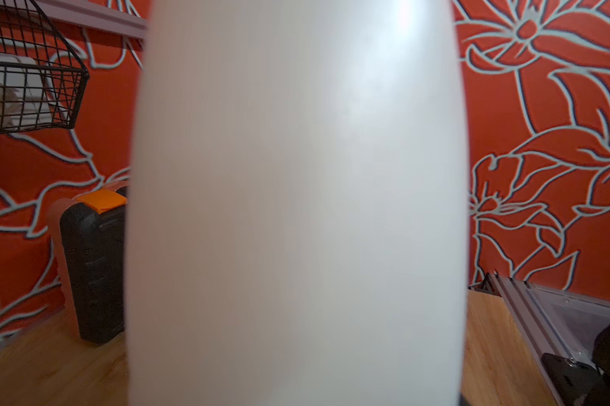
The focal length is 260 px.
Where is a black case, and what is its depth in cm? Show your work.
Pixel: (95, 269)
Endpoints: (84, 340), (88, 193)
Span in the image = sqrt((88 - 84)**2 + (340 - 193)**2) = 147 px
Actual span ~ 18.3 cm
Depth = focal length * actual span / span in the image = 260 * 18.3 / 147 = 32.4 cm
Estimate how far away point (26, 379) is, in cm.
30.7
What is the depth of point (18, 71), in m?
0.21
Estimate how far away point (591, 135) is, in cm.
48.0
